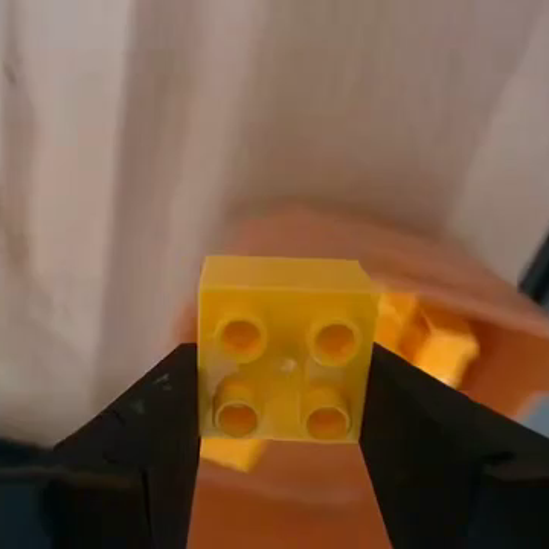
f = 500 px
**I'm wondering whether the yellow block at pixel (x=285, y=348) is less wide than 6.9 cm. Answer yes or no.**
Yes.

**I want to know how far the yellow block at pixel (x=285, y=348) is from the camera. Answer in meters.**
0.089

